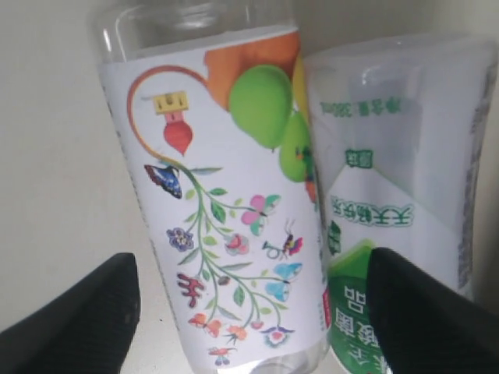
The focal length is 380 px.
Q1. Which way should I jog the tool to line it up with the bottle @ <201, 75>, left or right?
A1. left

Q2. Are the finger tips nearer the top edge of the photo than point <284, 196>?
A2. no

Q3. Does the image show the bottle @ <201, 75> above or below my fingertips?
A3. above

